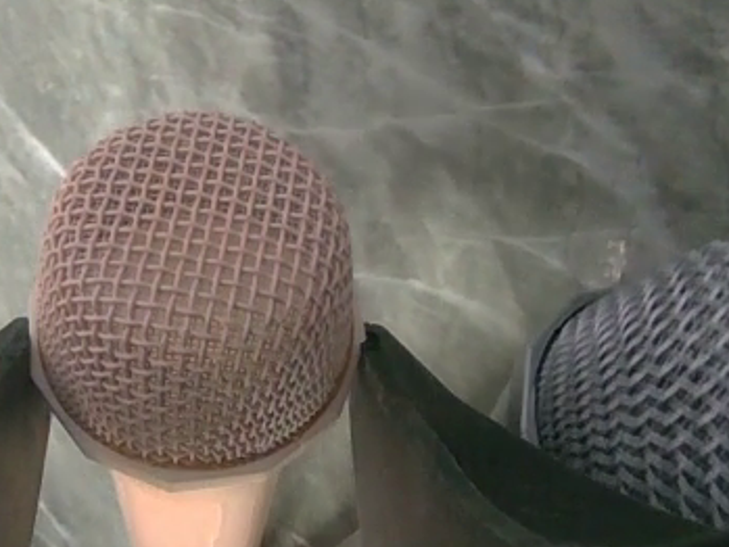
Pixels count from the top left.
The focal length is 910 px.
- What's the distance to the peach-pink microphone at <195, 287> from the camera position (millimeters)? Just the number.
= 113
- the depth at the spot at <387, 126> (millimeters)? Just the number.
= 163
- Depth-wise, the spot at <717, 272> or the spot at <508, 157>: which comes first?
= spot at <717, 272>
- depth of the spot at <533, 449>
In millimeters, please. Just the number.
= 93
